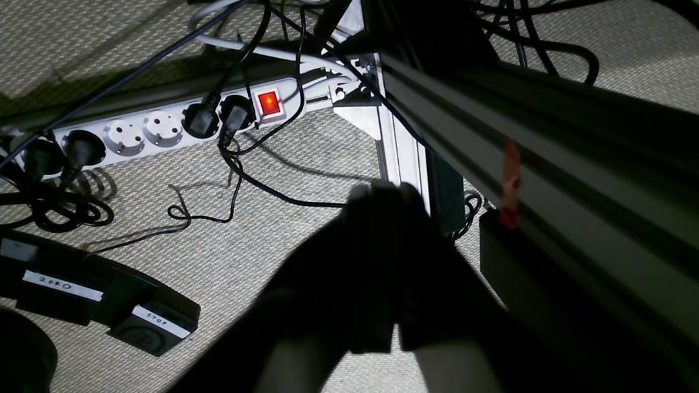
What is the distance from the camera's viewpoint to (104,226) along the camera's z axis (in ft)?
1.930

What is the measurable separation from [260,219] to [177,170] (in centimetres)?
13.6

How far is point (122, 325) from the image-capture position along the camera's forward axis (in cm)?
62.7

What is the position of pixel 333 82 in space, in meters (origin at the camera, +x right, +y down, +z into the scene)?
(-0.017, -0.129, 0.451)

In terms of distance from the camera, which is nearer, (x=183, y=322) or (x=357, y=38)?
(x=357, y=38)

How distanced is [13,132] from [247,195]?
274 millimetres

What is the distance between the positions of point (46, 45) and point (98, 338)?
1.522 feet

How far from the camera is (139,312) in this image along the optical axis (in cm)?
61.9

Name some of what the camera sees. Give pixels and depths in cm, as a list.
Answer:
- dark shoe (9, 379): 61.8 cm
- white power strip (151, 129): 44.8 cm

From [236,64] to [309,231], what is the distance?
28.7cm

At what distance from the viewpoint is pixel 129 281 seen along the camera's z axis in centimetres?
62.2

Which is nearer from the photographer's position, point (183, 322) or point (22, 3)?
point (22, 3)

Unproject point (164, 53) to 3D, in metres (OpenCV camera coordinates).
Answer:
(-0.218, -0.169, 0.485)

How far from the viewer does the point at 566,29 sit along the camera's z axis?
57.2cm

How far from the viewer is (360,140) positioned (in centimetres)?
57.7

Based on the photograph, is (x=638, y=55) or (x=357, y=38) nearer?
(x=357, y=38)

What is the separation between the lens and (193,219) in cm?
60.4

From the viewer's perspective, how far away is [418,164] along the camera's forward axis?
1.705ft
